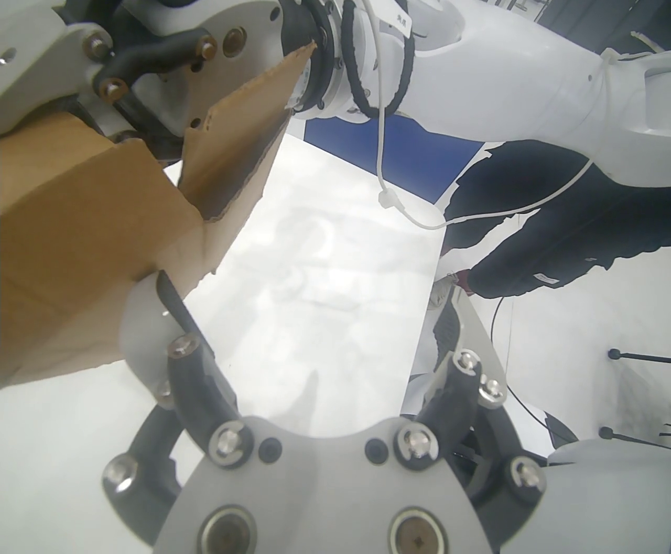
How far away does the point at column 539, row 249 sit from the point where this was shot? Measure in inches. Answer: 25.9 inches
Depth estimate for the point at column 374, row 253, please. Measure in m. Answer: 0.437 metres
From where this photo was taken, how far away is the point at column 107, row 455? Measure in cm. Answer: 25.3 centimetres
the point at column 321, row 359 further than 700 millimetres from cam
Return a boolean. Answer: False
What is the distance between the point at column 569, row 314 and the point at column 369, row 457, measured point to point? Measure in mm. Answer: 1954 millimetres
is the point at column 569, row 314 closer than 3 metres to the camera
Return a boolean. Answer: True
